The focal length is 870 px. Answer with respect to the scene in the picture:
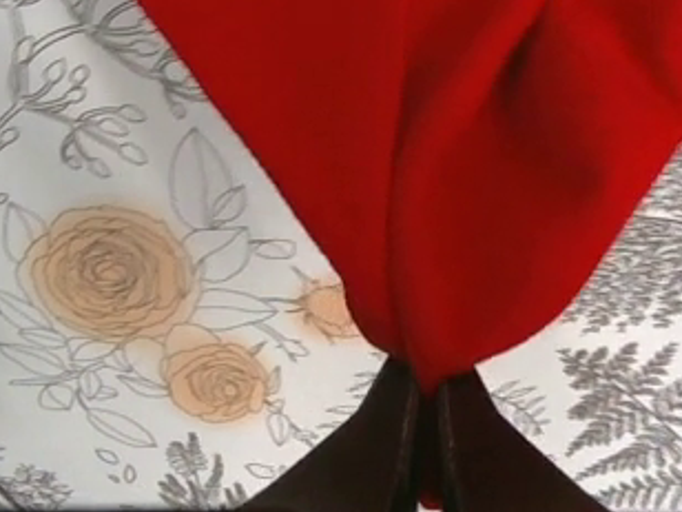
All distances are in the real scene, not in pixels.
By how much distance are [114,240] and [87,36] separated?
0.050 metres

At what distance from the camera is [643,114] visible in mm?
180

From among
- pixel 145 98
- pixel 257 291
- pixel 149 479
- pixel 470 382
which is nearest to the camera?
pixel 470 382

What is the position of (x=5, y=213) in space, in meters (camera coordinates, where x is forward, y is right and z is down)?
(0.209, -0.077, -0.010)

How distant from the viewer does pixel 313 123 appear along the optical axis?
18.0cm

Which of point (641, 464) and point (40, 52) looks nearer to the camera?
point (40, 52)

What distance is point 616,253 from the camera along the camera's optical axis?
0.722ft

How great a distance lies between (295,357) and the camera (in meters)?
0.234

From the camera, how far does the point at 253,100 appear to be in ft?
0.605

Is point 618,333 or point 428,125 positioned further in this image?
point 618,333

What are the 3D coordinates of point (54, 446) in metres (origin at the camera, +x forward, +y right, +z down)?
(0.247, -0.078, 0.052)

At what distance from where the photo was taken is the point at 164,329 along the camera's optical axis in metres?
0.228

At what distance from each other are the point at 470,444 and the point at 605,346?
0.152m

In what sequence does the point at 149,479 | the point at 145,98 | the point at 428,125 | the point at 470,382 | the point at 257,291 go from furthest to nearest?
the point at 149,479
the point at 257,291
the point at 145,98
the point at 428,125
the point at 470,382

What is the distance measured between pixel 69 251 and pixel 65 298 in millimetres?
14

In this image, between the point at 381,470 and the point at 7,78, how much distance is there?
140mm

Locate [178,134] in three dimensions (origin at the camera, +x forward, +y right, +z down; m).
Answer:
(0.200, -0.036, -0.027)

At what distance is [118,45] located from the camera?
18.9 cm

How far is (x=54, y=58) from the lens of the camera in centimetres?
19.0

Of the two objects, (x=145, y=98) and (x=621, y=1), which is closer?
(x=621, y=1)

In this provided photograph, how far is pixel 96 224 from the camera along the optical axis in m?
0.212

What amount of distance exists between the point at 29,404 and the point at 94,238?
0.182 feet

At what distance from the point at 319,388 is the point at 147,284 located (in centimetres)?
5.5
